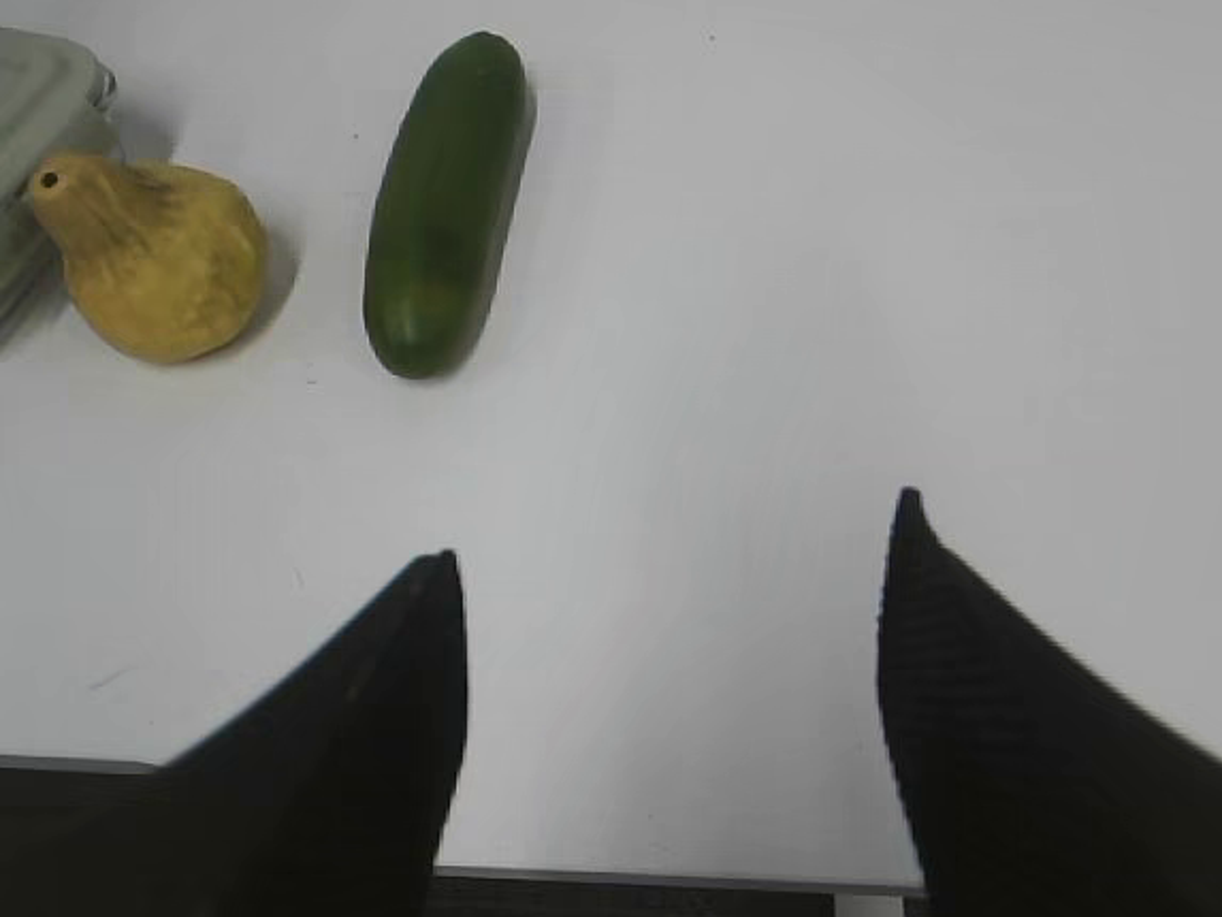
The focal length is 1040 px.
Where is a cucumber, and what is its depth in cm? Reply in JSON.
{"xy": [448, 205], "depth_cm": 40.4}
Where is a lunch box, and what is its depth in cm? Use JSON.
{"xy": [33, 114], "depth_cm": 39.4}
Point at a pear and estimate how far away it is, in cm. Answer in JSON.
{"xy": [154, 252], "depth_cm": 36.3}
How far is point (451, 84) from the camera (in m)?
0.440
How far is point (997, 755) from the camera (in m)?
0.089
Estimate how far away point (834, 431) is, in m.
0.391
